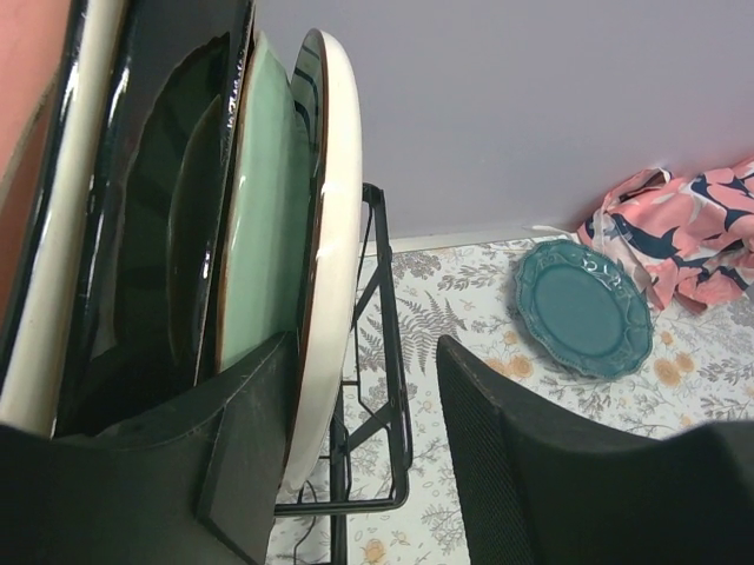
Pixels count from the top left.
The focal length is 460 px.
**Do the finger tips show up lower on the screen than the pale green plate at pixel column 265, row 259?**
Yes.

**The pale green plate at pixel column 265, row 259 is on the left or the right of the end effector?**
Left.

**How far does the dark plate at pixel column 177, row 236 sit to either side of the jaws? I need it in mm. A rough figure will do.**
45 mm to the left.

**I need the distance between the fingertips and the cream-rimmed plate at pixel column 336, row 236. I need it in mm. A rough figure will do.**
Around 42 mm.

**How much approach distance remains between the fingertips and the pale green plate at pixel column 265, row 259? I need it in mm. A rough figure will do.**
Around 7 mm.

